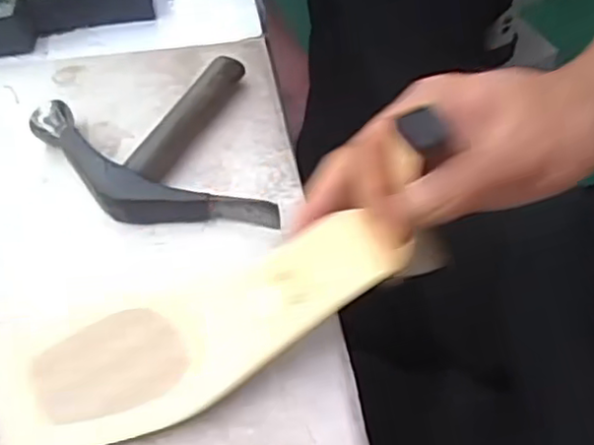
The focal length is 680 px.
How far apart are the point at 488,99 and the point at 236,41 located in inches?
9.30

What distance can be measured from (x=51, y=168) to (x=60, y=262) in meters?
0.08

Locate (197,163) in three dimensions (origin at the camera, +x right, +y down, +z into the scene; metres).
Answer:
(-0.062, -0.037, 0.424)

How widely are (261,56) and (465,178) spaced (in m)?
0.23

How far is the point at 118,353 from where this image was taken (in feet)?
1.14

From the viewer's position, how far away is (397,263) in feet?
1.06

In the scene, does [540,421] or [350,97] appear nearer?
[540,421]

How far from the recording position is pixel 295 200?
0.41 metres

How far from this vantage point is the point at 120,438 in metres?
0.33

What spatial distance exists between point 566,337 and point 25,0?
46.5 centimetres

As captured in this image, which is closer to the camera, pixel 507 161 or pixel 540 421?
pixel 507 161

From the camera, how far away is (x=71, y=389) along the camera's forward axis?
0.34 meters

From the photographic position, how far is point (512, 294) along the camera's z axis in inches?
20.56

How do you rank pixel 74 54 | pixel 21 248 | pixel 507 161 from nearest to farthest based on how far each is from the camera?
pixel 507 161 → pixel 21 248 → pixel 74 54

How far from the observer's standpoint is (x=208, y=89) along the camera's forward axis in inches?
17.07

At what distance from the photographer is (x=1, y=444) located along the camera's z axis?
331 mm

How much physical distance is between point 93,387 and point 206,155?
0.16 meters

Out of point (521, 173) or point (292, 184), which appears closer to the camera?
point (521, 173)

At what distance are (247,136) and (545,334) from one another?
10.61 inches

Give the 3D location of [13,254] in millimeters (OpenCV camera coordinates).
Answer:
(-168, 19, 397)

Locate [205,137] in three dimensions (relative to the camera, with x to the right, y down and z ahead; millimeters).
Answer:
(-59, -55, 435)

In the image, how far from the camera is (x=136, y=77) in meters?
0.47

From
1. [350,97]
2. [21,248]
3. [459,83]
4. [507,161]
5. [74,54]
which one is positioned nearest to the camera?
[507,161]
